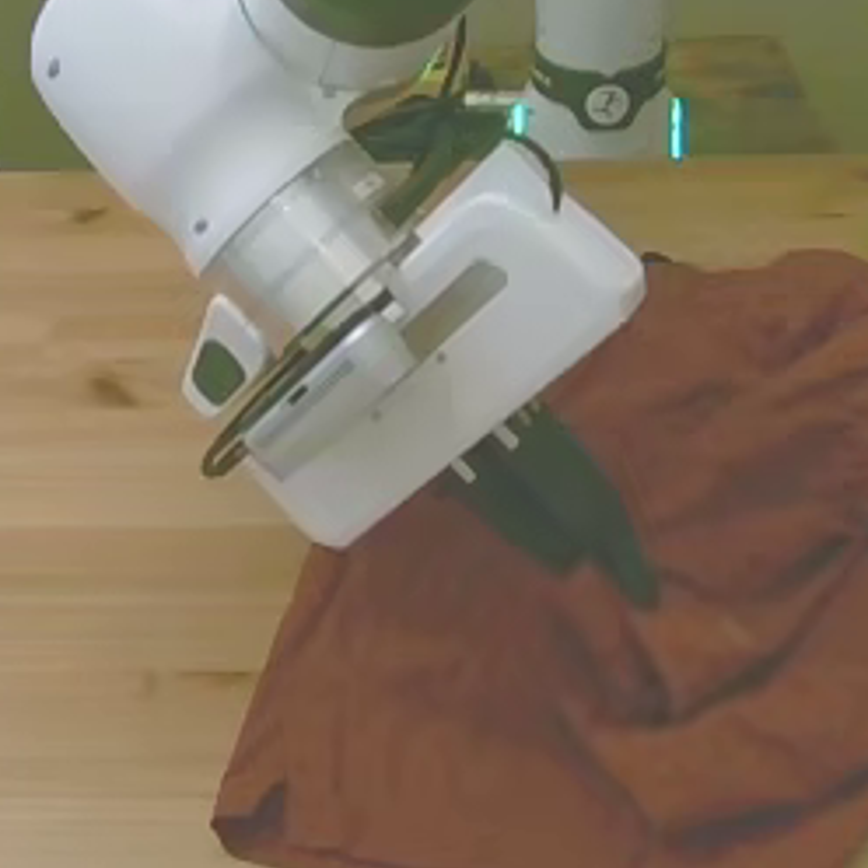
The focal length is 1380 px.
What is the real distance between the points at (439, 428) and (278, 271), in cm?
9.2
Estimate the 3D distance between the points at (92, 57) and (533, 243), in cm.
18.5
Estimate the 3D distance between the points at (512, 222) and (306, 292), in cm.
8.5
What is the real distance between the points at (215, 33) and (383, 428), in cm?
17.3
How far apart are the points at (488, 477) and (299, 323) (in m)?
0.103
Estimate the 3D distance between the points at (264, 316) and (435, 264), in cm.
7.2
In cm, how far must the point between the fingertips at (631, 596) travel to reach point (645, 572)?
1.3
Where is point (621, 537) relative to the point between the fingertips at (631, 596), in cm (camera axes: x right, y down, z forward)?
-0.5, -2.6, -0.6
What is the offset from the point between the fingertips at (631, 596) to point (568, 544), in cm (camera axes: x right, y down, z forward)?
-2.6, -2.2, -0.1
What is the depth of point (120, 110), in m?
0.533
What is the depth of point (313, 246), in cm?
52.6
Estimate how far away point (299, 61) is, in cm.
56.2
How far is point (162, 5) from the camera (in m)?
0.537
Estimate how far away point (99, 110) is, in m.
0.537
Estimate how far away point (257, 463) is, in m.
0.599
